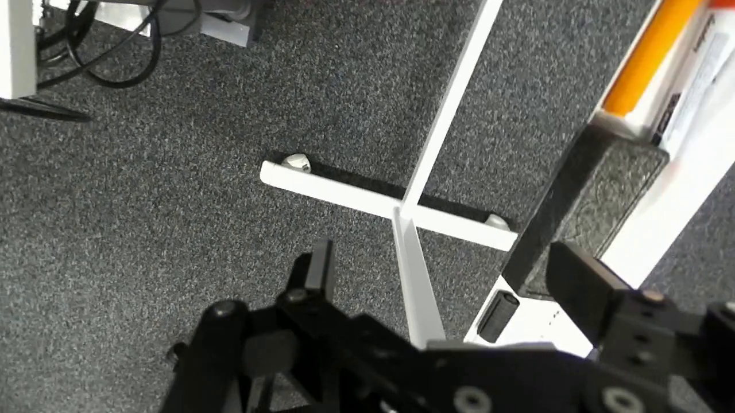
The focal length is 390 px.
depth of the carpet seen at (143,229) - 1.180 m.
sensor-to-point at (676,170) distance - 0.262 m.
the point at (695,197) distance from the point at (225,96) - 0.989 m.
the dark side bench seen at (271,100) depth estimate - Dark side bench not visible.
